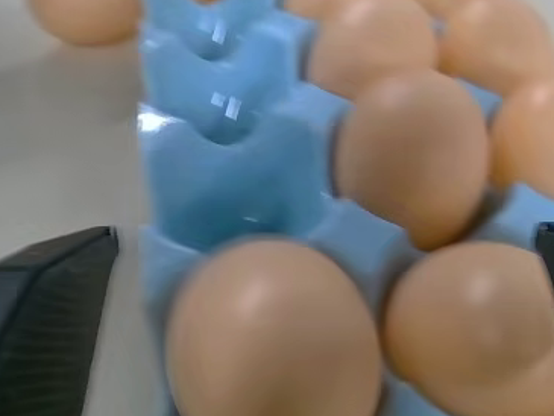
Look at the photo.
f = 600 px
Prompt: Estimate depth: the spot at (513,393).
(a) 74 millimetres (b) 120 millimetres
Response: (b) 120 millimetres

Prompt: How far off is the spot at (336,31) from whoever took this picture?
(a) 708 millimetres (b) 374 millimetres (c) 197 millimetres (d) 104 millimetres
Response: (c) 197 millimetres

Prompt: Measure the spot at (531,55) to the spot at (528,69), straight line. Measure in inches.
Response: 0.2 inches

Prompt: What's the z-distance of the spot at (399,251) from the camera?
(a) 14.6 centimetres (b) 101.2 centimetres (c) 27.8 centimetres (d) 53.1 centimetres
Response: (a) 14.6 centimetres

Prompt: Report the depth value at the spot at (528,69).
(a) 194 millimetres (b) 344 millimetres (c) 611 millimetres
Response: (a) 194 millimetres

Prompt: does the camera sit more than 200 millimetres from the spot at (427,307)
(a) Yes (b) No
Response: (b) No

